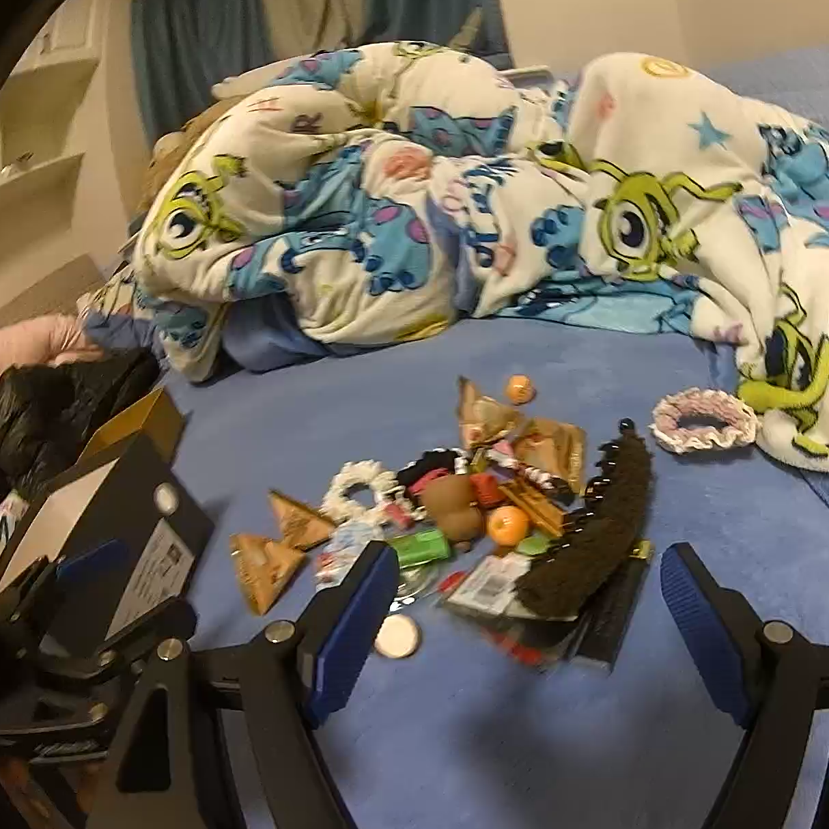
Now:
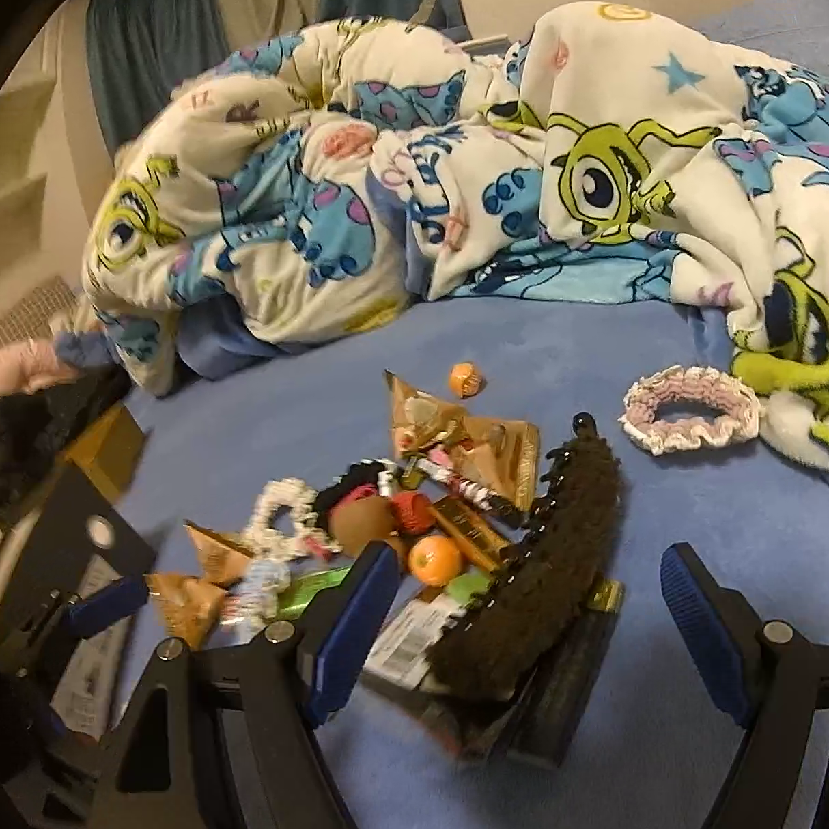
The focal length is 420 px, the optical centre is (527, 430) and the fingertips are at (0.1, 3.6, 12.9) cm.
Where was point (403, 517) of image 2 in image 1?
[479, 492]
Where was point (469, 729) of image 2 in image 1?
[545, 642]
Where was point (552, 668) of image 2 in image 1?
[605, 598]
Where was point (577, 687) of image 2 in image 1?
[624, 611]
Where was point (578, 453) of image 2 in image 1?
[623, 446]
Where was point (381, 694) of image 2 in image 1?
[472, 620]
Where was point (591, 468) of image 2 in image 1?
[632, 459]
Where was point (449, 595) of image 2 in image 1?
[519, 552]
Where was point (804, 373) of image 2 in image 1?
[790, 397]
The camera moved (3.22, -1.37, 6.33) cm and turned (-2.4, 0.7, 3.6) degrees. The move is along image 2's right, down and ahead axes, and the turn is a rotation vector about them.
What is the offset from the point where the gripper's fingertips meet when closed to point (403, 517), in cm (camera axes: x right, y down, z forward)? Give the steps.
In image 1: (479, 492)
Lens distortion: too large to triangulate
Depth ≈ 20.5 cm
Right of the camera ≈ -6.4 cm
Down from the camera ≈ 4.4 cm
Offset = (right, down, depth) - fingertips = (-6.4, 4.4, 20.5) - (0.1, 3.6, 12.9) = (-6.5, 0.8, 7.6) cm
Would closing now pinch that exact spot? no
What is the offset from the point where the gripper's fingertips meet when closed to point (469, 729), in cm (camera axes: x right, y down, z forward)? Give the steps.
In image 1: (545, 642)
Lens distortion: too large to triangulate
Depth ≈ 12.3 cm
Right of the camera ≈ -2.1 cm
Down from the camera ≈ 10.9 cm
Offset = (right, down, depth) - fingertips = (-2.1, 10.9, 12.3) - (0.1, 3.6, 12.9) = (-2.2, 7.3, -0.6) cm
Would closing now pinch that exact spot? no
